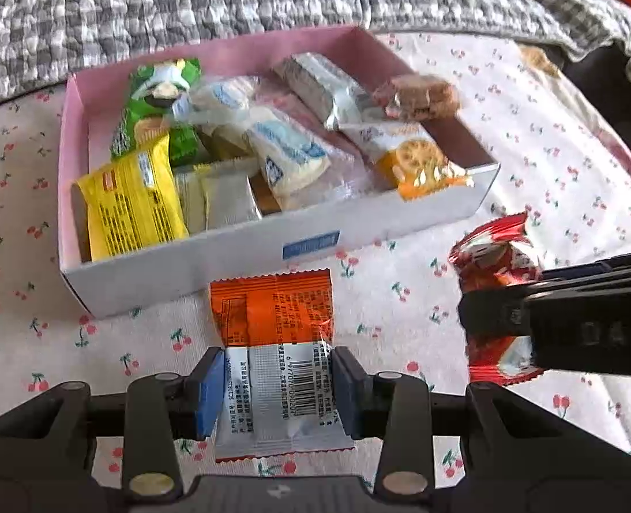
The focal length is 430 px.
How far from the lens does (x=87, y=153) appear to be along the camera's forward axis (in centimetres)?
28.0

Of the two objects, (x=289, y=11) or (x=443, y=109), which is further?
(x=289, y=11)

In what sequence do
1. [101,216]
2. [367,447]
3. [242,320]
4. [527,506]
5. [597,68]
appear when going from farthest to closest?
[597,68], [101,216], [367,447], [242,320], [527,506]

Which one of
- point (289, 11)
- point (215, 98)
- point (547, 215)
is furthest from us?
point (289, 11)

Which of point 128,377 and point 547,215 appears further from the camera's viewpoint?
point 547,215

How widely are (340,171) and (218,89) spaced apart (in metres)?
0.098

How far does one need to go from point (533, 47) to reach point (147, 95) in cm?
46.6

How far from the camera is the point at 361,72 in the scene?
0.351 m

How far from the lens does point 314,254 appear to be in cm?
23.5

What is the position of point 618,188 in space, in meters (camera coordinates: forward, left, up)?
(0.318, -0.279, 0.061)

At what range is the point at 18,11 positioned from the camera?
29.9cm

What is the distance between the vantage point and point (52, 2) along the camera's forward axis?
1.003 ft

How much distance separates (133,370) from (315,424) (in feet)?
0.365

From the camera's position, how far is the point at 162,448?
6.8 centimetres

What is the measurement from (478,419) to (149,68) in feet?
0.999

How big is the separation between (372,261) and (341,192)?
5.0 centimetres

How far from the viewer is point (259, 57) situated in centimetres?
33.0

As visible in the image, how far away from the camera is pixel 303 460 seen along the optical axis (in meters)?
0.181

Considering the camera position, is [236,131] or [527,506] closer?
[527,506]

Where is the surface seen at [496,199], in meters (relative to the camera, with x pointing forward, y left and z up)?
(0.287, -0.131, 0.040)

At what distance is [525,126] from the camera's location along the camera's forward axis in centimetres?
35.2

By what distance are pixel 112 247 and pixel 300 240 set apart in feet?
0.323

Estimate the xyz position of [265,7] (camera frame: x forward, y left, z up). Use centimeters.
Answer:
(35.2, 4.3, 23.3)
